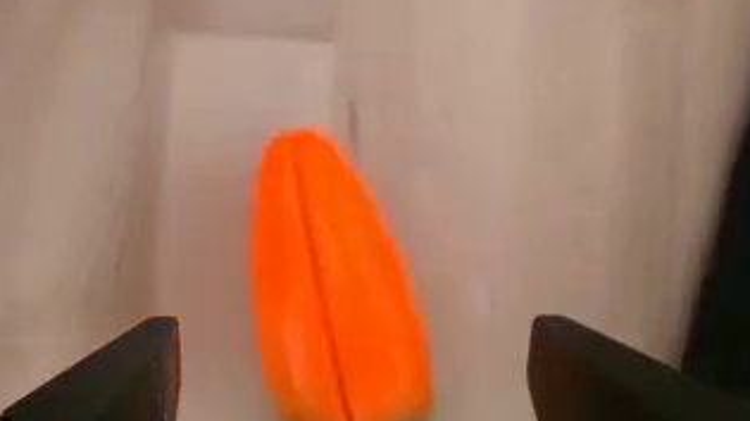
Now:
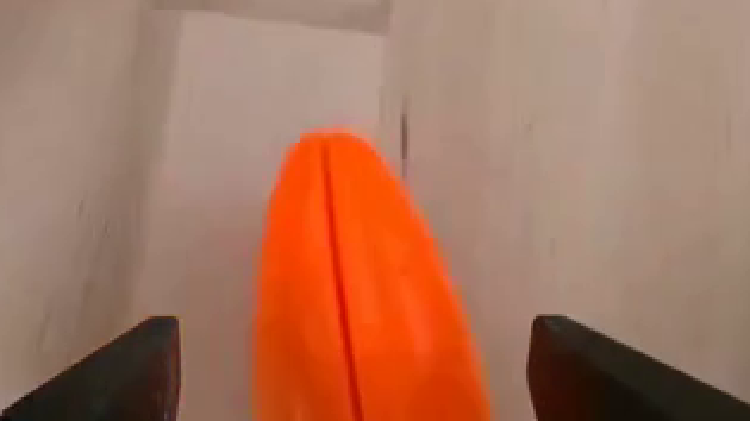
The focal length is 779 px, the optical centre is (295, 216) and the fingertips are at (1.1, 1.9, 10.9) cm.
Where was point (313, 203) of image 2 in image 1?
[289, 187]
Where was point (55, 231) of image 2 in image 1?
[93, 215]
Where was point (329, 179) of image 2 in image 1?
[300, 172]
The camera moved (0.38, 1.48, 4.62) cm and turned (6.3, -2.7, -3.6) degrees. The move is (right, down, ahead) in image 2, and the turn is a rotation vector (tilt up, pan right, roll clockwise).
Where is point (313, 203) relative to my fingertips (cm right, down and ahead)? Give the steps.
In image 1: (289, 187)
Lens distortion: small
Without the rotation = (289, 187) rotated by (-6.3, 2.7, 3.6) degrees = (325, 274)
Parallax in y = 274 - 203 = 71 px
Pixels from centre = 274 - 216 = 58 px
Depth = (focal length * move down - pixels from centre * move ahead) / parallax = (779 * 1.48 - 58 * 4.62) / 71 = (1152.92 - 267.96) / 71 = 884.96 / 71 = 12.5 cm
Right of the camera = (x - centre x) * depth / focal length = (313 - 295) * 12.5 / 779 = 0.3 cm
Down from the camera = (y - centre y) * depth / focal length = (203 - 216) * 12.5 / 779 = -0.2 cm
Offset = (right, down, depth) - fingertips = (0.3, -0.2, 12.5) - (1.1, 1.9, 10.9) = (-0.8, -2.1, 1.6) cm
Between the fingers? no
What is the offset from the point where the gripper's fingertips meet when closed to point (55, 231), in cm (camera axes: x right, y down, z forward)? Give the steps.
In image 1: (93, 215)
Lens distortion: small
Without the rotation = (93, 215) rotated by (-6.3, 2.7, 3.6) degrees = (129, 289)
Parallax in x = 129 - 55 = 74 px
Pixels from centre = 129 - 295 = -166 px
Depth = (focal length * move right - pixels from centre * move ahead) / parallax = (779 * 0.38 - (-166) * 4.62) / 74 = (296.02 - (-766.92)) / 74 = 1062.94 / 74 = 14.4 cm
Right of the camera = (x - centre x) * depth / focal length = (55 - 295) * 14.4 / 779 = -4.4 cm
Down from the camera = (y - centre y) * depth / focal length = (231 - 216) * 14.4 / 779 = 0.3 cm
Offset = (right, down, depth) - fingertips = (-4.4, 0.3, 14.4) - (1.1, 1.9, 10.9) = (-5.5, -1.6, 3.5) cm
Between the fingers? no
